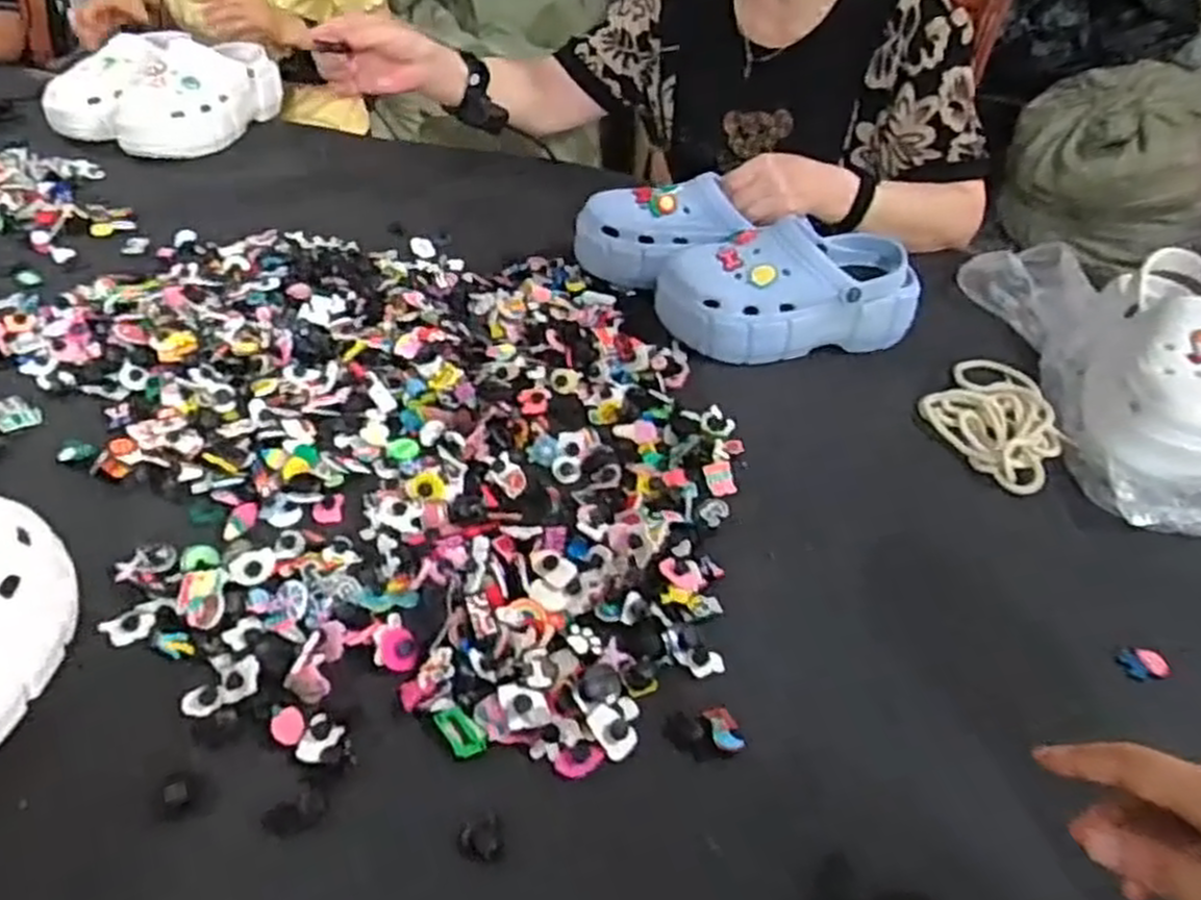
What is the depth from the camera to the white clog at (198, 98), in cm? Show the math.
Opposite edges: (118, 98), (283, 97)
Physical size parallel to the image plane ≈ 22.3 cm
Size in the image = √((283 - 118)² + (98 - 97)²) = 165 px
Focal length ≈ 830 px
Distance from the camera = focal length × physical size / size in the image = 830 × 22.3 / 165 = 112.2 cm
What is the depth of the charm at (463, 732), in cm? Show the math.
Opposite edges: (444, 706), (477, 757)
Physical size parallel to the image plane ≈ 3.6 cm
Size in the image = √((477 - 444)² + (757 - 706)²) = 61 px
Distance from the camera = focal length × physical size / size in the image = 830 × 3.6 / 61 = 49.0 cm
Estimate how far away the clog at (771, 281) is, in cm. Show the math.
Opposite edges: (654, 305), (918, 275)
Physical size parallel to the image plane ≈ 25.9 cm
Size in the image = √((918 - 654)² + (305 - 275)²) = 266 px
Distance from the camera = focal length × physical size / size in the image = 830 × 25.9 / 266 = 80.8 cm
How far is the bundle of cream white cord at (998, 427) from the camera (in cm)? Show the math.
Opposite edges: (932, 392), (1036, 493)
Physical size parallel to the image plane ≈ 12.9 cm
Size in the image = √((1036 - 932)² + (493 - 392)²) = 145 px
Distance from the camera = focal length × physical size / size in the image = 830 × 12.9 / 145 = 73.8 cm
